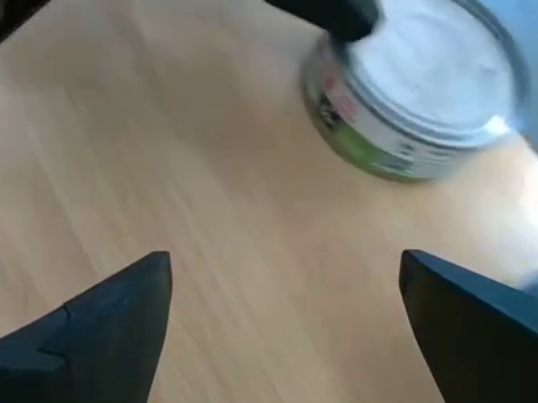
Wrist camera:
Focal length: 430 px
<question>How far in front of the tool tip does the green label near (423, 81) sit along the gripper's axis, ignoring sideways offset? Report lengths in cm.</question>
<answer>7.3 cm</answer>
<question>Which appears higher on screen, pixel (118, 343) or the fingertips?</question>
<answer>the fingertips</answer>
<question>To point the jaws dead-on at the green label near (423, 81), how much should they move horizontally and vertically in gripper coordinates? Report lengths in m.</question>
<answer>right 0.055 m, up 0.039 m</answer>
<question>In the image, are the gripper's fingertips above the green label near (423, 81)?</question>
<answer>no</answer>
